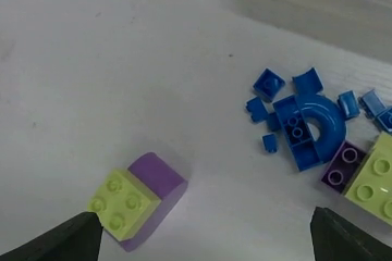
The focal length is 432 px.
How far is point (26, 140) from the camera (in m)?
0.335
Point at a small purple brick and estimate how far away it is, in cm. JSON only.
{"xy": [343, 168], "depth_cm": 26.8}
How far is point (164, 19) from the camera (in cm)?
31.6
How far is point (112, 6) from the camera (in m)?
0.325
